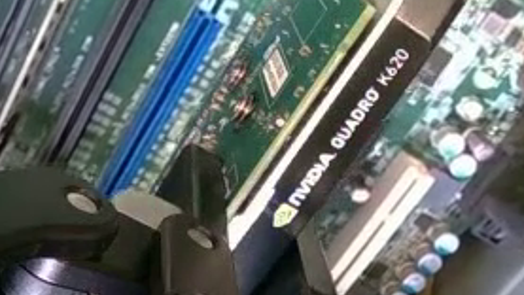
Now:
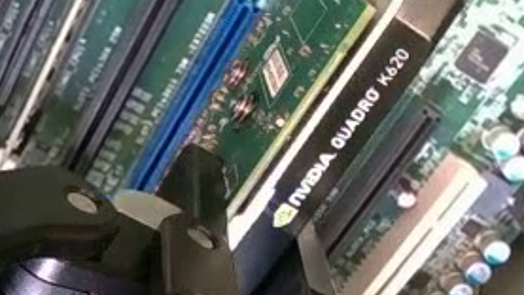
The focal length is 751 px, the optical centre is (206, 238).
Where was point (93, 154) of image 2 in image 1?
[68, 154]
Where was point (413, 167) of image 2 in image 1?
[367, 164]
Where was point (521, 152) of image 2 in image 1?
[466, 150]
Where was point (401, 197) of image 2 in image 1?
[355, 193]
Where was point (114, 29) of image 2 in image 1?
[86, 38]
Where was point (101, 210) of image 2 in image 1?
on the gripper
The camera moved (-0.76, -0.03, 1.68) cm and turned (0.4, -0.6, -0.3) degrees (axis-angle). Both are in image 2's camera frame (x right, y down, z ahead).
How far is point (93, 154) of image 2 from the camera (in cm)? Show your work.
Match in image 1: (68, 154)
Lens distortion: small
Corrected for the turn = (68, 154) rotated by (-0.4, 0.6, 0.3) degrees = (77, 159)
Parallax in x = 77 − 93 = -16 px
Pixels from centre = 77 − 206 = -129 px
Depth = (focal length × move right − pixels from centre × move ahead) ÷ parallax = (751 × (-0.76) − (-129) × 1.68) ÷ (-16) = (-570.76 − (-216.72)) ÷ (-16) = -354.04 ÷ (-16) = 22.1 cm
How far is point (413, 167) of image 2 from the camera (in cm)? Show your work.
Match in image 1: (367, 164)
Lens distortion: small
Corrected for the turn = (367, 164) rotated by (-0.4, 0.6, 0.3) degrees = (376, 170)
Parallax in x = 376 − 413 = -37 px
Pixels from centre = 376 − 206 = 170 px
Depth = (focal length × move right − pixels from centre × move ahead) ÷ parallax = (751 × (-0.76) − 170 × 1.68) ÷ (-37) = (-570.76 − 285.6) ÷ (-37) = -856.36 ÷ (-37) = 23.1 cm
